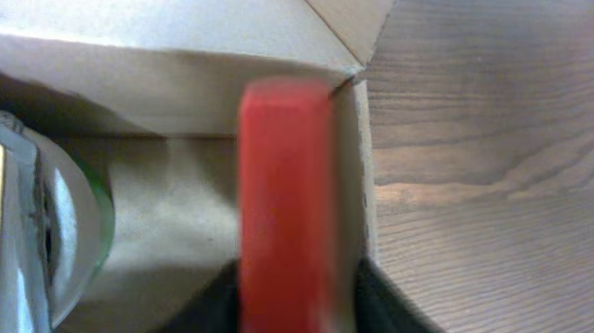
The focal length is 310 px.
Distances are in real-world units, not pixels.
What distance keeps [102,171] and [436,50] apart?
0.25 meters

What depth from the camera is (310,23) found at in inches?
4.09

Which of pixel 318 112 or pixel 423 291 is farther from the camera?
pixel 423 291

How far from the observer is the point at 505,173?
253mm

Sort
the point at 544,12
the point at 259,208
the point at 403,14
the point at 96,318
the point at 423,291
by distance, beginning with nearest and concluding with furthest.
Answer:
the point at 259,208 < the point at 96,318 < the point at 423,291 < the point at 403,14 < the point at 544,12

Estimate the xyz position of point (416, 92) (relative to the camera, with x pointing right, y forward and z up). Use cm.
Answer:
(9.2, 23.5, 5.7)

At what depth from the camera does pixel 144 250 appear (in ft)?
0.54

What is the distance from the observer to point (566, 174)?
276 mm

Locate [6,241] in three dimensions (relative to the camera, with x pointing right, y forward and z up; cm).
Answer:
(-6.4, 6.8, -1.7)

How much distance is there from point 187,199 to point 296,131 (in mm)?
131

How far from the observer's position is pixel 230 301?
0.07m

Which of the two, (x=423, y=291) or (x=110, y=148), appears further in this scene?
(x=423, y=291)

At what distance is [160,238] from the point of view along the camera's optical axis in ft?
0.55

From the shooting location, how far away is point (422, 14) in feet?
0.81

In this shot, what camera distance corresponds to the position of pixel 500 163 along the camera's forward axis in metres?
0.25

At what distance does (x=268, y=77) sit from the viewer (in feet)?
0.33

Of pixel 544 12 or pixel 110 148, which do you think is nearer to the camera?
pixel 110 148

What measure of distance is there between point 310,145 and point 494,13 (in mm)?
305

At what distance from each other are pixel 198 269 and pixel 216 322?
0.391ft

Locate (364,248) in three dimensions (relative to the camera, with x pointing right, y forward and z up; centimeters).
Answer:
(2.1, 9.4, -2.5)

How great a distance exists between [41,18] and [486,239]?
11.16 inches

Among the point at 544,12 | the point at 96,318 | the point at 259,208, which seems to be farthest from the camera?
the point at 544,12

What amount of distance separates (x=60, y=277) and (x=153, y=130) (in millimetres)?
91
